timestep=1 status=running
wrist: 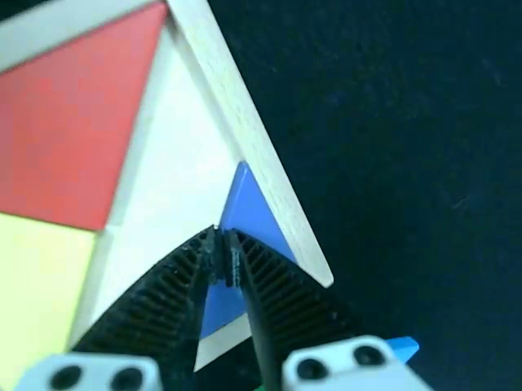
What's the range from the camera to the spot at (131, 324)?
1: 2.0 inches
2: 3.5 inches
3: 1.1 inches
2: 3.5 inches
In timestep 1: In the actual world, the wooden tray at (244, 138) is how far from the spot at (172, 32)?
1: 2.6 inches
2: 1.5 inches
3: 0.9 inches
2: 1.5 inches
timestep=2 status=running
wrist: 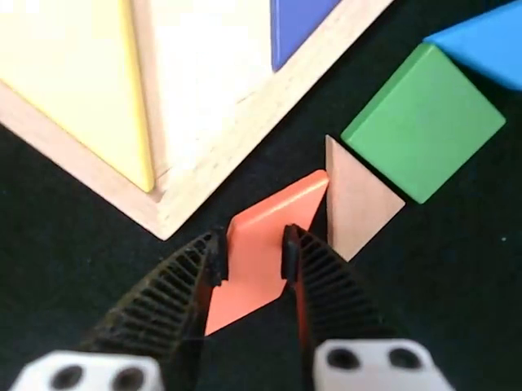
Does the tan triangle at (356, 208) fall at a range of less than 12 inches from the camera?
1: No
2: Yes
2: Yes
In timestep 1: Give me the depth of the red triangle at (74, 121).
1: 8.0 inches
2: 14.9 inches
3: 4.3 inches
3: 4.3 inches
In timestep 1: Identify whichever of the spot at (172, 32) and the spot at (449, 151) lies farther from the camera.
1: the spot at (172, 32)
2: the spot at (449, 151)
2: the spot at (449, 151)
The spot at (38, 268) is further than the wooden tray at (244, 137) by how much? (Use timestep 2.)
0.8 inches
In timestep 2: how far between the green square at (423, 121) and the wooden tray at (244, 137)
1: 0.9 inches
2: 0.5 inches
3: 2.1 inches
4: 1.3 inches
3: 2.1 inches
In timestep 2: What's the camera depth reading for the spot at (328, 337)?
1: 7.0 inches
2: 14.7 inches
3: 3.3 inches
3: 3.3 inches
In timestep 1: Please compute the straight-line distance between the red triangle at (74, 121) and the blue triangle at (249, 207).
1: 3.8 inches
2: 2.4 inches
2: 2.4 inches
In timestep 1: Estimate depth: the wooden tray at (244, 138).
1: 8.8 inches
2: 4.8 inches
2: 4.8 inches
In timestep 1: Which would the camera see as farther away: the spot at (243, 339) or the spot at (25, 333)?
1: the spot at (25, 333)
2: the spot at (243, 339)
2: the spot at (243, 339)
